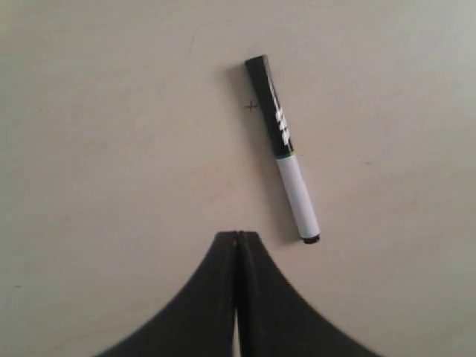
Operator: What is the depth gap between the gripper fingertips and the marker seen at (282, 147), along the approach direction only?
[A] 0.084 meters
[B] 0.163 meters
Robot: B
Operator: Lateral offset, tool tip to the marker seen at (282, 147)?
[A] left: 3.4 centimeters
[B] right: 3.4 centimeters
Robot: B
